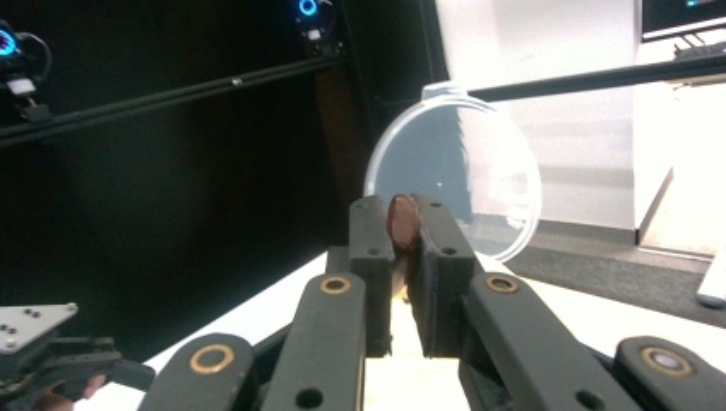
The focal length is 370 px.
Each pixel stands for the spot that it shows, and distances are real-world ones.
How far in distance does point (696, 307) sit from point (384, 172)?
1.45 meters

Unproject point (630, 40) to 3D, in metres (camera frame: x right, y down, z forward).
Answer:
(0.898, -0.551, 1.234)

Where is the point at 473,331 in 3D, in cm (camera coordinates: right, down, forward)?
(2.2, 2.5, 7.3)

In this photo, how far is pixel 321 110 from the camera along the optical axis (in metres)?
1.48

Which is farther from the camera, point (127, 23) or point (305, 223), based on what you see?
point (305, 223)

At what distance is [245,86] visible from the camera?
123.0 cm

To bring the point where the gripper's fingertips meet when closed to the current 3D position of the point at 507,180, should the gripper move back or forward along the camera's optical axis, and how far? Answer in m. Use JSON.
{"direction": "forward", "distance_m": 0.147}

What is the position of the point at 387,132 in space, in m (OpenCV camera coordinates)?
(0.023, -0.066, 0.342)

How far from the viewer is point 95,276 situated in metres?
1.06

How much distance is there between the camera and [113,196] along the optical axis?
3.472 ft

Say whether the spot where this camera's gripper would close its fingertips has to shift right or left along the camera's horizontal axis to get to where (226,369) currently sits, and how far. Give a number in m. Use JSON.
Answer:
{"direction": "left", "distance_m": 0.028}

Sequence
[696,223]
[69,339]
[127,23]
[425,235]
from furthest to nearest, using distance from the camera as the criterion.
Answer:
[696,223] > [127,23] > [69,339] > [425,235]

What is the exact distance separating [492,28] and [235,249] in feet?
4.20

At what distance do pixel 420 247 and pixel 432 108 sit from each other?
243mm

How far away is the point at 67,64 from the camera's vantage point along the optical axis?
94.6cm

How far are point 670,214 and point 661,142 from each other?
35.0 centimetres

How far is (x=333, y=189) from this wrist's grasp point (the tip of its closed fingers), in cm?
145.8

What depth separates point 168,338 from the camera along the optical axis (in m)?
1.21

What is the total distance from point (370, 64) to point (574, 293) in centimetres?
127.5

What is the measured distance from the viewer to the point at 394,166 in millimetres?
340

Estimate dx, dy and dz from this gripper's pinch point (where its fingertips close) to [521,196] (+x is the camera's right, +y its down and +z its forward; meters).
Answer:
(0.098, -0.012, 0.136)

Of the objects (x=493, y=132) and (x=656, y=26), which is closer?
(x=493, y=132)

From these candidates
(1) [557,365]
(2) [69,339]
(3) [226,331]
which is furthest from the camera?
(3) [226,331]

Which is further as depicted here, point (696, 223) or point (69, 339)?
point (696, 223)

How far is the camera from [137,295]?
1.14m

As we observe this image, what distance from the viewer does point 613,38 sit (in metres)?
1.25

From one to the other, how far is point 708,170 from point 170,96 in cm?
258.7
